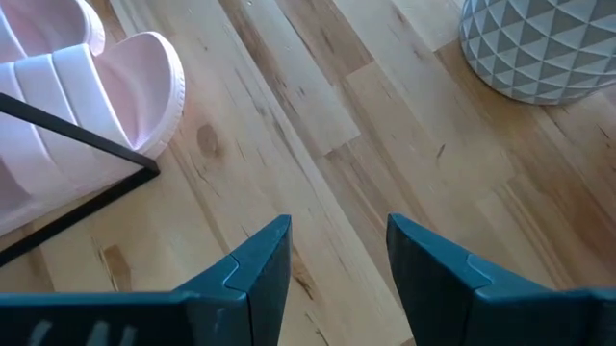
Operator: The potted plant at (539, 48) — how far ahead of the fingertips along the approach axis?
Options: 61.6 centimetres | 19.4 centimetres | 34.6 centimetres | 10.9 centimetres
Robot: 10.9 centimetres
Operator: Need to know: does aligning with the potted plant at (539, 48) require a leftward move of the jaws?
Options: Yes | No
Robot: No
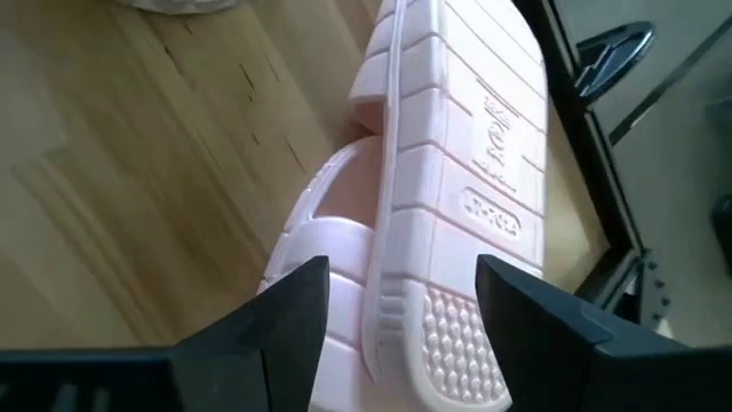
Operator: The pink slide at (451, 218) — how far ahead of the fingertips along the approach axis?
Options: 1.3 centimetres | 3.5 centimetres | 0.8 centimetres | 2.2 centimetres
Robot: 3.5 centimetres
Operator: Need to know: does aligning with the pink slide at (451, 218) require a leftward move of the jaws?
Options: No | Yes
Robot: No
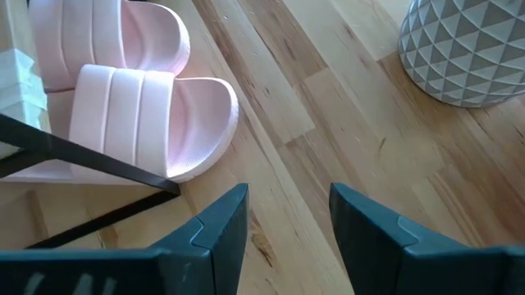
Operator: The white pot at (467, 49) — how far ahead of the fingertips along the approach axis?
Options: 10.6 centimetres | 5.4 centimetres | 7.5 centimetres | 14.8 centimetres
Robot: 10.6 centimetres
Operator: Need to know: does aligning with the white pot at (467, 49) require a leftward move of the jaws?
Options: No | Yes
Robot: No
